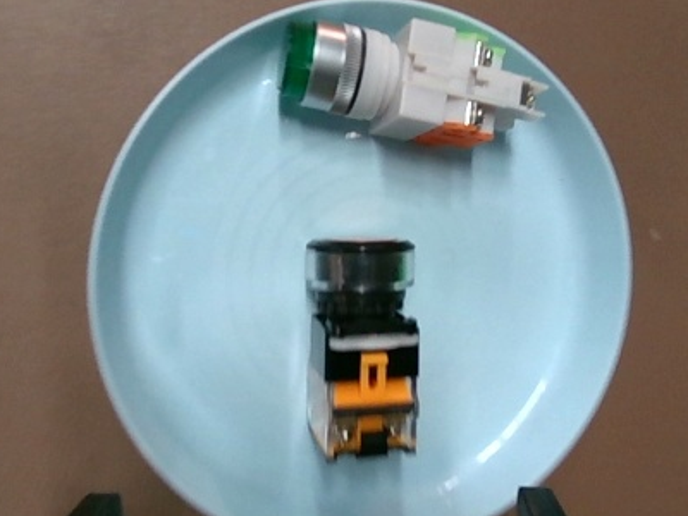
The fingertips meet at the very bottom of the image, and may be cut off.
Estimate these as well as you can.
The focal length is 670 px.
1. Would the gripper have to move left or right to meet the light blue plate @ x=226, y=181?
Should be left.
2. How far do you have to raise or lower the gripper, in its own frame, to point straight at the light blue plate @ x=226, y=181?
You'd move 81 mm up.
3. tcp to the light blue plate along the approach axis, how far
62 mm more.
